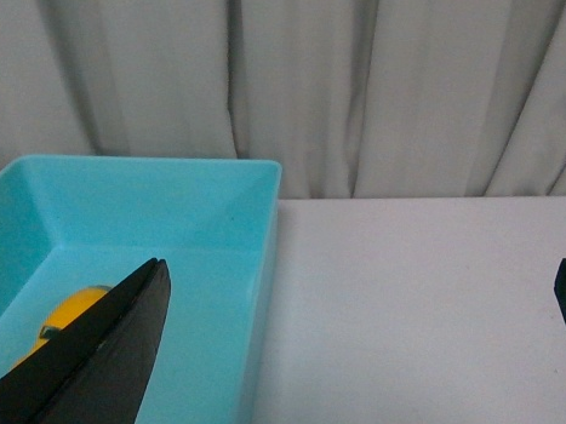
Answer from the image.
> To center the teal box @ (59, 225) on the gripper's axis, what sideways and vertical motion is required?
24.8 cm left; 21.4 cm down
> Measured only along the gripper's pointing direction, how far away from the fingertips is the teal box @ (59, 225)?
29.0 cm
